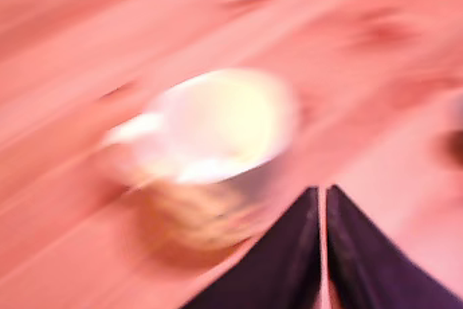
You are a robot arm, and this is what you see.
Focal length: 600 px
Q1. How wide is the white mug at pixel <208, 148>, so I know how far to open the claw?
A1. 13.3 centimeters

